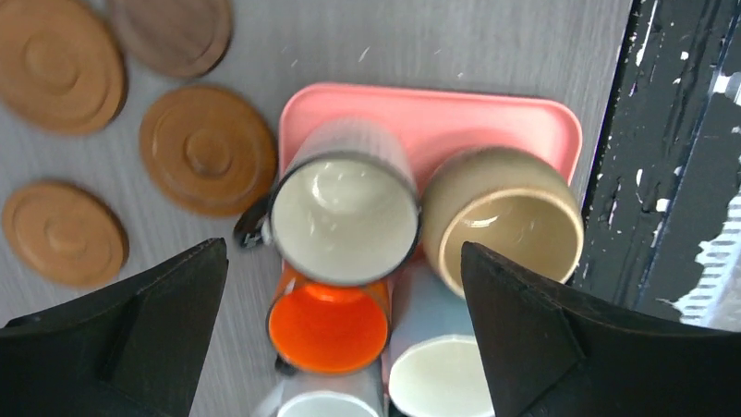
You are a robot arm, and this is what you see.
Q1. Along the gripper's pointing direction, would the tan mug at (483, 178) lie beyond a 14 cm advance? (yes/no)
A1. No

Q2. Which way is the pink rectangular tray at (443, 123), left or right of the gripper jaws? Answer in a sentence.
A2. The side of the gripper that the pink rectangular tray at (443, 123) is on is the right.

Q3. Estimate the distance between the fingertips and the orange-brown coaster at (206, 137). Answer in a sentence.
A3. The orange-brown coaster at (206, 137) sits 0.205 m from the gripper's fingertips.

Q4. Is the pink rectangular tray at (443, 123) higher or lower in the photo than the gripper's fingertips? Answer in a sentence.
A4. The pink rectangular tray at (443, 123) is higher in the photo.

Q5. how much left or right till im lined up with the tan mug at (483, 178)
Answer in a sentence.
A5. The side-to-side move that centers the gripper on the tan mug at (483, 178) is 0.082 m right.

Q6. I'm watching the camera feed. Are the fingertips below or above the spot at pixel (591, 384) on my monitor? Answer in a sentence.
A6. The fingertips appear above the spot at pixel (591, 384) in the photo.

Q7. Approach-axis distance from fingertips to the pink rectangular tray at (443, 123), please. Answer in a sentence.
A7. Looking down the gripper's axis, the fingertips are behind the pink rectangular tray at (443, 123) by 0.151 m.

